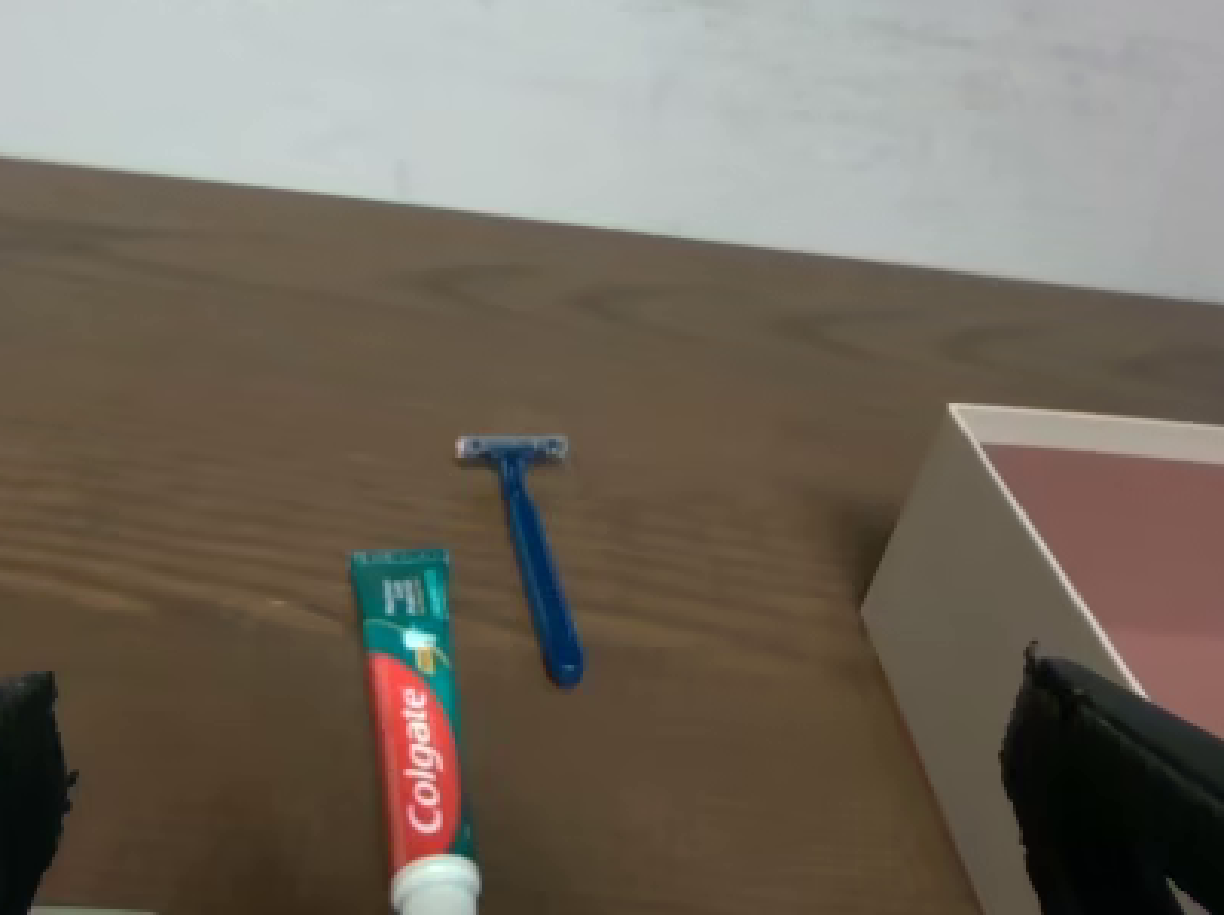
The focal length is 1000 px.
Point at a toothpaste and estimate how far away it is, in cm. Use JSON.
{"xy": [398, 577], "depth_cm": 32.6}
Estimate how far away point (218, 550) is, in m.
0.34
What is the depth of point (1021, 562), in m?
0.26
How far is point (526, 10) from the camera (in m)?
0.55
